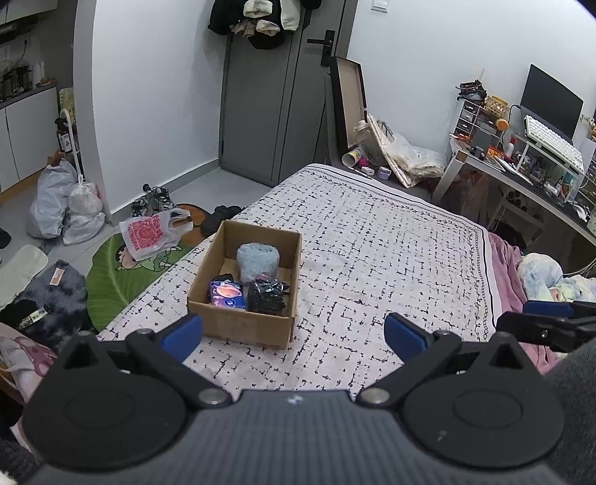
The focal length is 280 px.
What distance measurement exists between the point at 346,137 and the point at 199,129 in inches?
39.62

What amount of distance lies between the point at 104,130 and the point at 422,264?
139.0cm

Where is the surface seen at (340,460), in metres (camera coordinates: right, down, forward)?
(0.008, 0.039, 0.040)

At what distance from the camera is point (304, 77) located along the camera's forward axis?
1325 mm

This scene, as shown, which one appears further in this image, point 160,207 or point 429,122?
point 160,207

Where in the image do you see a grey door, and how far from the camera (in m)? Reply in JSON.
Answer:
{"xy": [268, 112], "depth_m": 1.544}

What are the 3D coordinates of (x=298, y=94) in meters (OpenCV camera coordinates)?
(0.018, -0.867, 1.398)

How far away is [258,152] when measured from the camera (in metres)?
1.729

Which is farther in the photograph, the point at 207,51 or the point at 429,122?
the point at 207,51

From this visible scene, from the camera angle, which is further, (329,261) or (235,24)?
(235,24)

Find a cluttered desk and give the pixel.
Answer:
(529, 164)

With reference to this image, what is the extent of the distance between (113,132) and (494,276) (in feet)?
5.358

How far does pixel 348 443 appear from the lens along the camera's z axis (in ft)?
0.146

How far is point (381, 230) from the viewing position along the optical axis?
0.733 metres

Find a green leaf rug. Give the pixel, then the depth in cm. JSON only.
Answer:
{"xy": [123, 276], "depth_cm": 102.8}

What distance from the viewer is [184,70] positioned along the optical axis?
122.6cm

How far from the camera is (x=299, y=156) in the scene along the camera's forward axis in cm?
160.6

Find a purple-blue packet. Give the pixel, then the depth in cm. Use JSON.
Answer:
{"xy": [227, 294], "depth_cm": 44.1}

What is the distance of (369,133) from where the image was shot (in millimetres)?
1109

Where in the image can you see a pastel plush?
(540,274)

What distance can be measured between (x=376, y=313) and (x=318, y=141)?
1236mm

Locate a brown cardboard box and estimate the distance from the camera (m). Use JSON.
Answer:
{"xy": [238, 321], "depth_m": 0.382}

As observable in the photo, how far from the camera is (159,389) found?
57 millimetres
